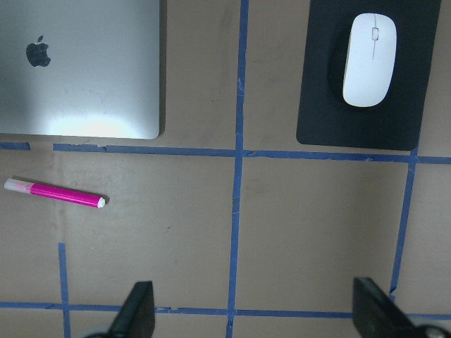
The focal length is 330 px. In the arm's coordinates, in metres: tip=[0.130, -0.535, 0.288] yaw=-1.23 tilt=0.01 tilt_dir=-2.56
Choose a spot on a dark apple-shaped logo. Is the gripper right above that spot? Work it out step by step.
Dark apple-shaped logo: pixel (36, 51)
Going straight down, the gripper lands at: (235, 184)
Error right in the image ~ -0.246 m
Error up in the image ~ 0.181 m
Image right, in the arm's axes = (cos(yaw), sin(yaw)) = (cos(-1.23), sin(-1.23)) = (0.334, -0.942)
Image up, in the arm's axes = (-sin(yaw), cos(yaw)) = (0.942, 0.334)
Move = error right * image right + error up * image up = -0.246 * (0.334, -0.942) + 0.181 * (0.942, 0.334) = (0.088, 0.292) m
Target = tip + move = (0.130, -0.535) + (0.088, 0.292) = (0.218, -0.243) m
Distance to move = sqrt(0.088**2 + 0.292**2) = 0.305 m
Lined up (within 0.02 m)? 0.305 >= 0.02, so no
